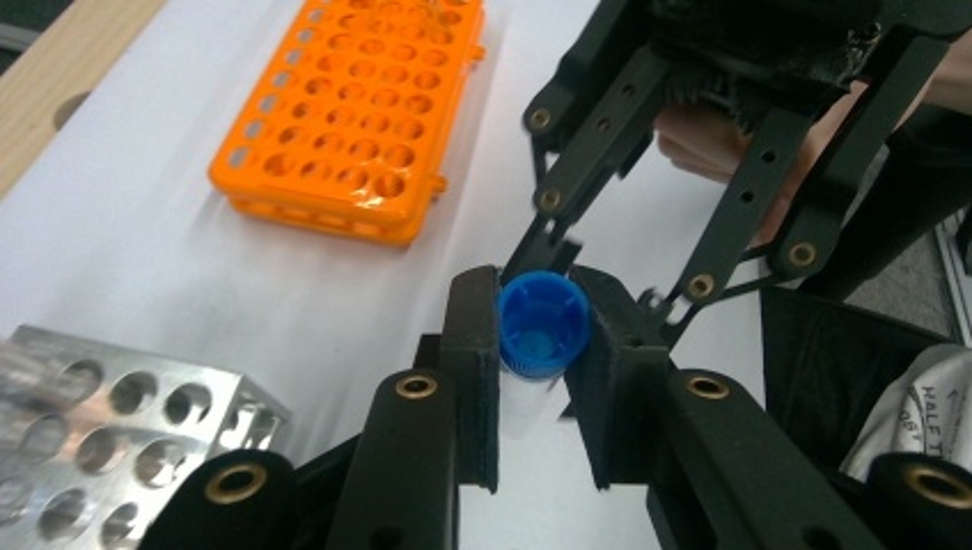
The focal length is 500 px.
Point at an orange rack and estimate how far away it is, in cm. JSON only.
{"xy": [328, 156], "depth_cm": 29.6}
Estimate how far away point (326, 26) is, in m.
0.35
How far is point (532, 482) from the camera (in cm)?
26.7
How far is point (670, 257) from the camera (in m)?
0.34
